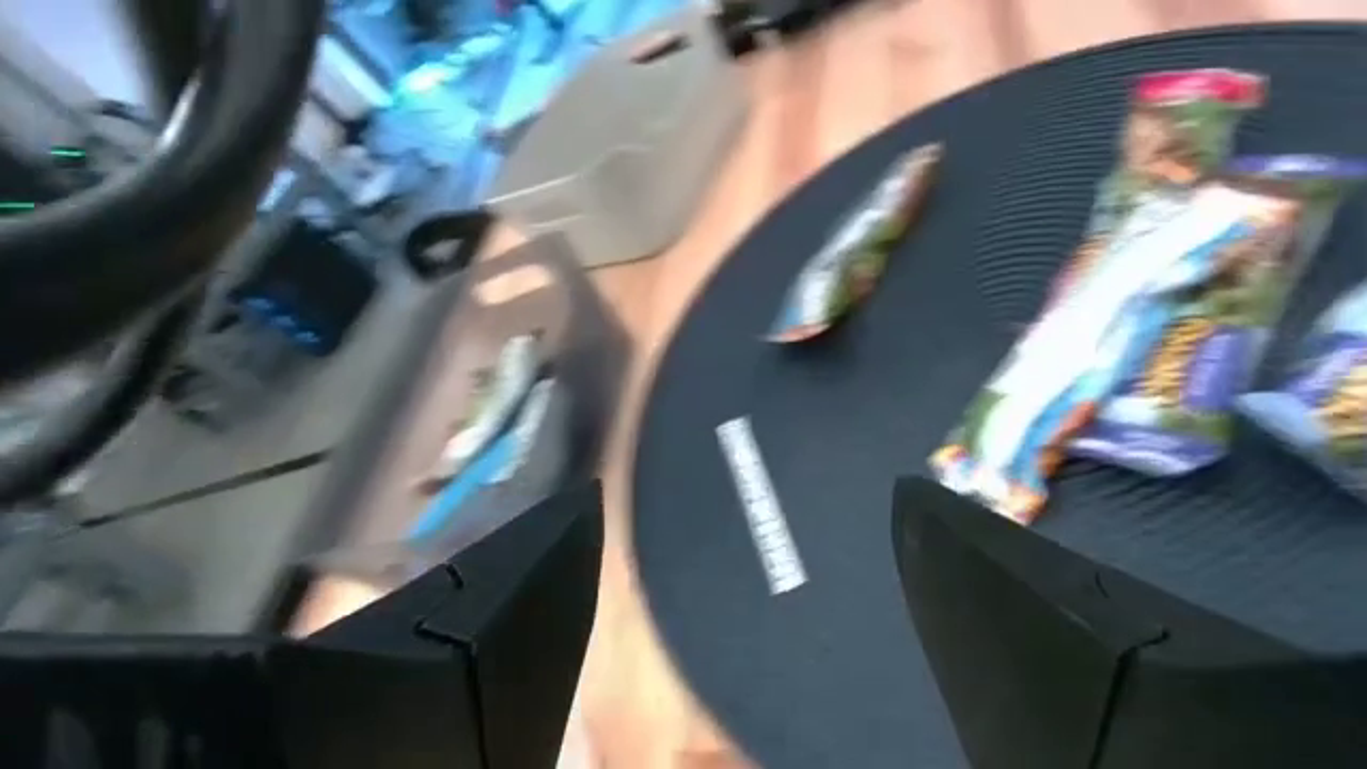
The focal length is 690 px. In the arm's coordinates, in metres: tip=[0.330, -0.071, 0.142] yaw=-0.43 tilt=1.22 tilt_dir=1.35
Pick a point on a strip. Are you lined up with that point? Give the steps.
Strip: pixel (761, 507)
Going straight down, the gripper lands: below the image
Offset right in the image: about -0.059 m
Offset up in the image: about 0.121 m
Image right, in the arm's axes = (cos(yaw), sin(yaw)) = (cos(-0.43), sin(-0.43)) = (0.909, -0.417)
Image up, in the arm's axes = (-sin(yaw), cos(yaw)) = (0.417, 0.909)
Move = offset right * image right + offset up * image up = -0.059 * (0.909, -0.417) + 0.121 * (0.417, 0.909) = (-0.003, 0.135) m
Target = tip + move = (0.330, -0.071) + (-0.003, 0.135) = (0.327, 0.064) m
Distance to move = sqrt((-0.003)^2 + 0.135^2) = 0.135 m
Lined up (within 0.02 m)? 0.135 >= 0.02, so no
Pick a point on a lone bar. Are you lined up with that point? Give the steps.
Lone bar: pixel (857, 242)
Going straight down, the gripper lands: below the image
Offset right in the image: about 0.017 m
Offset up in the image: about 0.237 m
Image right, in the arm's axes = (cos(yaw), sin(yaw)) = (cos(-0.43), sin(-0.43)) = (0.909, -0.417)
Image up, in the arm's axes = (-sin(yaw), cos(yaw)) = (0.417, 0.909)
Move = offset right * image right + offset up * image up = 0.017 * (0.909, -0.417) + 0.237 * (0.417, 0.909) = (0.114, 0.208) m
Target = tip + move = (0.330, -0.071) + (0.114, 0.208) = (0.444, 0.137) m
Distance to move = sqrt(0.114^2 + 0.208^2) = 0.237 m
Lined up (within 0.02 m)? 0.237 >= 0.02, so no
